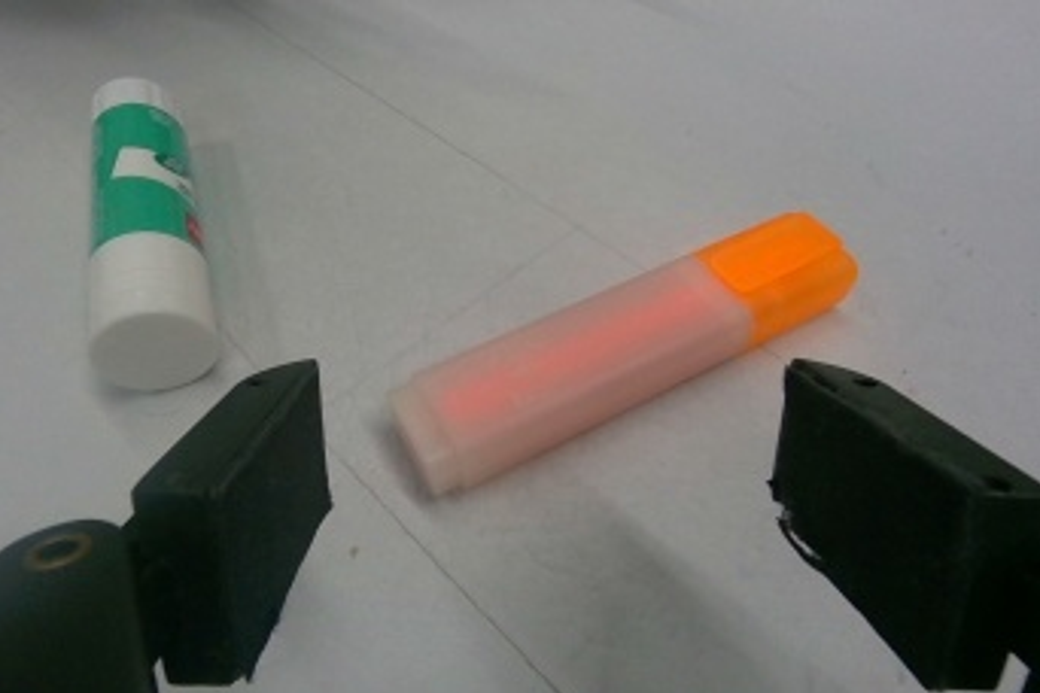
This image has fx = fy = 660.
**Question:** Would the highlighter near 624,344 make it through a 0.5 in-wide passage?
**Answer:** No

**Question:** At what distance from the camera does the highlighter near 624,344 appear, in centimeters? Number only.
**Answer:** 14.4

